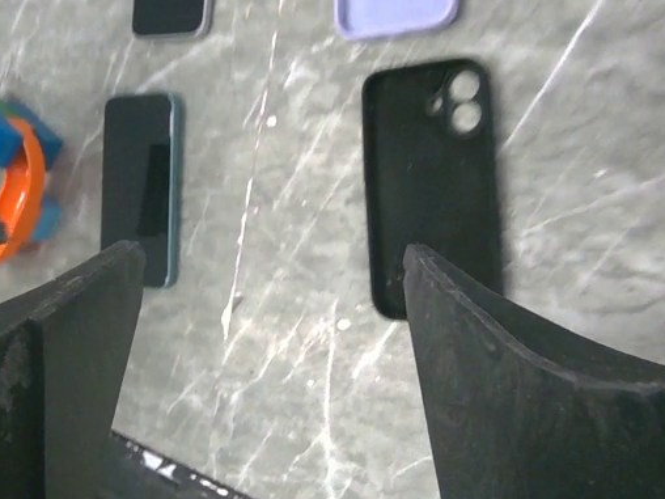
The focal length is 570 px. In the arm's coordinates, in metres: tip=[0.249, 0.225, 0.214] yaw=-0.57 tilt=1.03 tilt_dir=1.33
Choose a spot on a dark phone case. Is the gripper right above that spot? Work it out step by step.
Dark phone case: pixel (430, 166)
Going straight down, the gripper lands at: (456, 239)
Error right in the picture ~ -0.014 m
Error up in the picture ~ 0.044 m
Picture right, in the arm's axes = (cos(yaw), sin(yaw)) = (cos(-0.57), sin(-0.57)) = (0.842, -0.540)
Picture up, in the arm's axes = (-sin(yaw), cos(yaw)) = (0.540, 0.842)
Move = error right * picture right + error up * picture up = -0.014 * (0.842, -0.540) + 0.044 * (0.540, 0.842) = (0.012, 0.045) m
New position = tip + move = (0.249, 0.225) + (0.012, 0.045) = (0.261, 0.270) m
Distance to move = sqrt(0.012**2 + 0.045**2) = 0.047 m
Lined up (within 0.02 m)? 0.047 >= 0.02, so no
